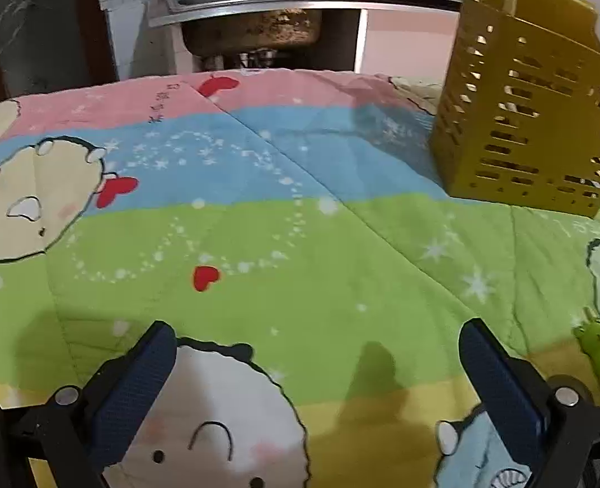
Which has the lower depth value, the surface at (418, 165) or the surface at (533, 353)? The surface at (533, 353) is in front.
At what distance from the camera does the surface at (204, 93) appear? 30.2 cm.
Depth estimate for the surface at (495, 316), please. 15.6 cm, roughly.
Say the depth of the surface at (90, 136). Approximately 25.7 cm.
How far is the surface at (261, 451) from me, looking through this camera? It's 11.7 cm away.
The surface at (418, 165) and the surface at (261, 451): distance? Straight line: 21.0 cm.
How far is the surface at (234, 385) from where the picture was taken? It's roughly 13.5 cm from the lens.
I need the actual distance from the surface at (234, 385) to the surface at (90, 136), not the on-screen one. Roughly 25.3 cm in a straight line.
